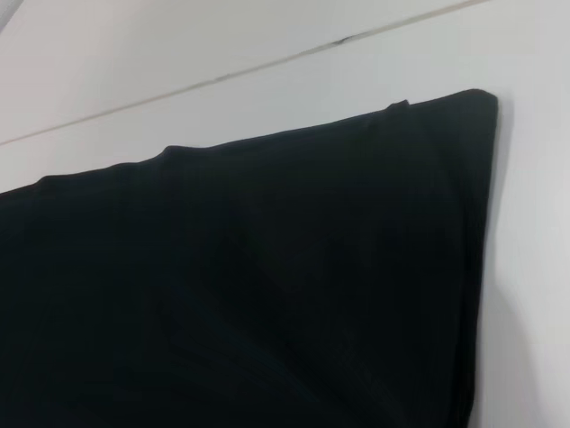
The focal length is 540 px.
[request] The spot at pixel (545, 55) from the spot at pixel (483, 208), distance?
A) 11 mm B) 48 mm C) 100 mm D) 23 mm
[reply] C)
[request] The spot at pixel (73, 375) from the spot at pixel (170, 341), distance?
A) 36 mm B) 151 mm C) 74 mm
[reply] C)
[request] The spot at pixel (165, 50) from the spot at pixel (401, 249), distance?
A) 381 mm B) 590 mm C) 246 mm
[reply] A)
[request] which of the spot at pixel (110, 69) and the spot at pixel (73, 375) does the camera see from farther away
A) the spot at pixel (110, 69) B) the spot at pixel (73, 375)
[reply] A)
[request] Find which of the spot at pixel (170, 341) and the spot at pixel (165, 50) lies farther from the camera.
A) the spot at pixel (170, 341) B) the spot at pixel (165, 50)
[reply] B)
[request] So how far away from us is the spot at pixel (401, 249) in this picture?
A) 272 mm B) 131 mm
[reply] A)
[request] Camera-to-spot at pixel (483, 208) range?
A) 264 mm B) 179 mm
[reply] A)
